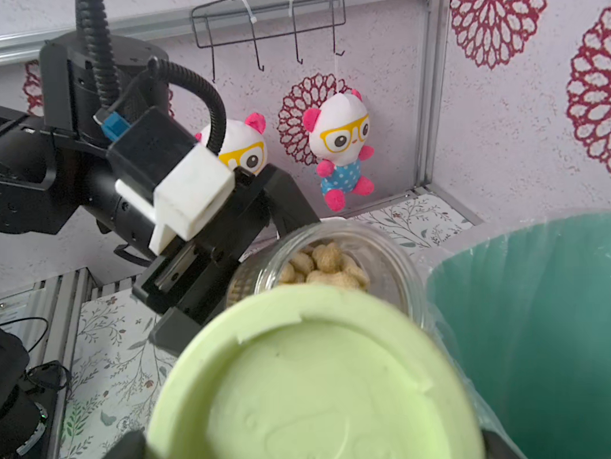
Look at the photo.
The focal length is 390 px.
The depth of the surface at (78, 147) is 0.254 metres.
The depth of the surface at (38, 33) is 0.541 metres.
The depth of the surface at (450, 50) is 0.735 metres.
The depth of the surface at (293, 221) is 0.237 metres.
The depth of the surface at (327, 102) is 0.698 metres.
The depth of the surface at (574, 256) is 0.297 metres.
